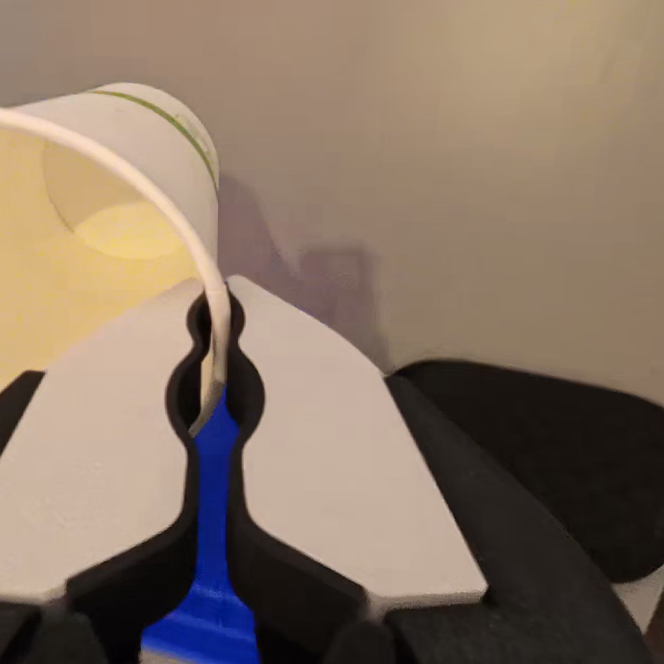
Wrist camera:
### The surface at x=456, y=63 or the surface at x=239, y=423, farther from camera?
surface at x=456, y=63

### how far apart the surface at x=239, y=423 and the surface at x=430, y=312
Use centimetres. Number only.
29.2

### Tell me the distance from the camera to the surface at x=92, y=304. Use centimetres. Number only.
16.3

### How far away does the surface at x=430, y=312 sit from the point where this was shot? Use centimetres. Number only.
38.5

